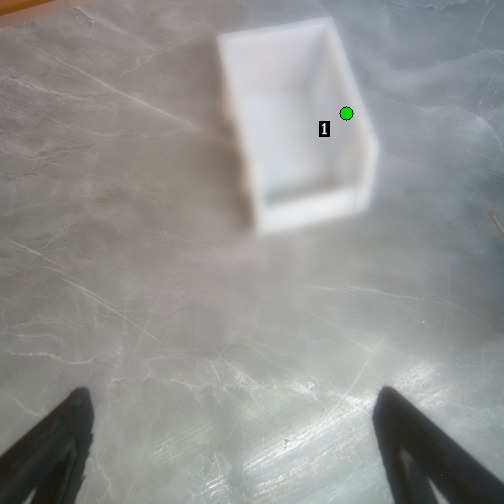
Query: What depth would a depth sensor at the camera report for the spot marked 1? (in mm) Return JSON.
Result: {"result_mm": 286}
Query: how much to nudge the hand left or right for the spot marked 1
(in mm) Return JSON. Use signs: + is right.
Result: {"right_mm": 110}
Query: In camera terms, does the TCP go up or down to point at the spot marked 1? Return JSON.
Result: {"result": "up"}
